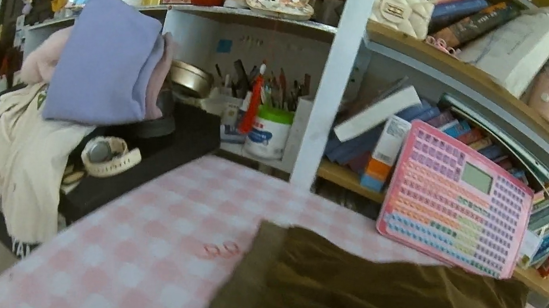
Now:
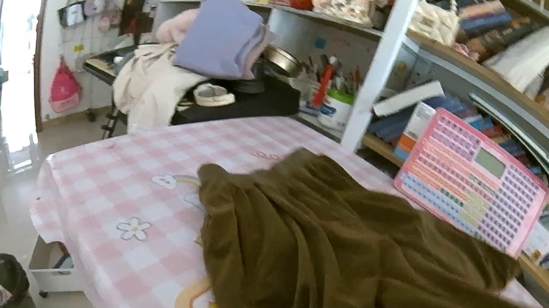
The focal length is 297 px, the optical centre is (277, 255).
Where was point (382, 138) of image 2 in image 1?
[336, 162]
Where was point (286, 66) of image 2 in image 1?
[195, 85]
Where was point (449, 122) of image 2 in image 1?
[429, 137]
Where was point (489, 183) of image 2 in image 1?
[479, 203]
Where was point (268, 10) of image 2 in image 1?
[164, 13]
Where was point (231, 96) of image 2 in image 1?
[136, 152]
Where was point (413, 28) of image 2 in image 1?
[375, 19]
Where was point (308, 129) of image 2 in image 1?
[243, 169]
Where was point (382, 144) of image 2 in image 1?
[339, 170]
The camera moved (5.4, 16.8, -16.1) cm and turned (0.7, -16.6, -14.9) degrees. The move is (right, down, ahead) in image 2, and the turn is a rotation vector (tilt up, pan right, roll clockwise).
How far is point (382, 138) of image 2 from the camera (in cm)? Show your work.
Match in image 1: (336, 162)
Lens distortion: too large to triangulate
Depth by eye ≈ 66.6 cm
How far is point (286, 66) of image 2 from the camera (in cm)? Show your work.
Match in image 1: (195, 85)
Lens distortion: too large to triangulate
Depth by eye ≈ 70.0 cm
